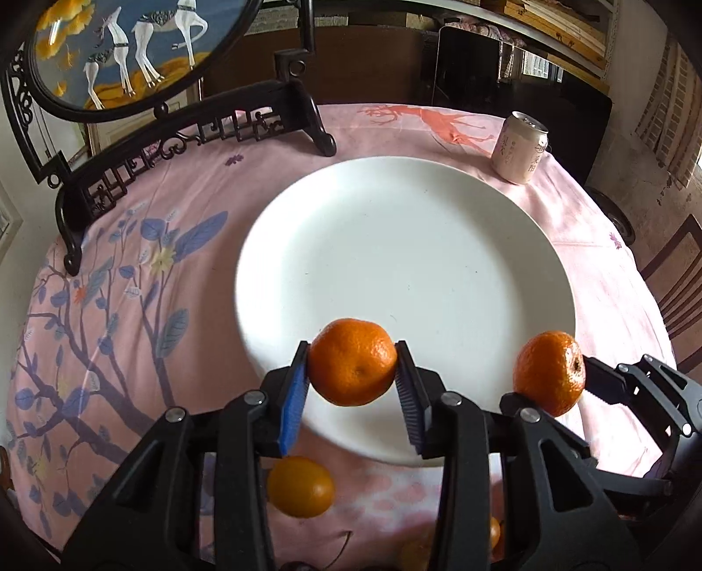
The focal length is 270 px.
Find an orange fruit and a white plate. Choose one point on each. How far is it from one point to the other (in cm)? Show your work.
Orange fruit: at (352, 359), depth ≈ 9.9 cm
White plate: at (410, 246), depth ≈ 21.8 cm
Gap across the image ≈ 7.5 cm
Depth gap = 21.8 - 9.9 = 11.9 cm
Distance = √(gap across the image² + depth gap²) = √(7.5² + 11.9²) = 14.1 cm
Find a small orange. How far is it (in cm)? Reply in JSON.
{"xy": [301, 486], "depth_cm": 10.0}
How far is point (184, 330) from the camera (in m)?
0.170
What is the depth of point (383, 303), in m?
0.189
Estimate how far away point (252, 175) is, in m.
0.280
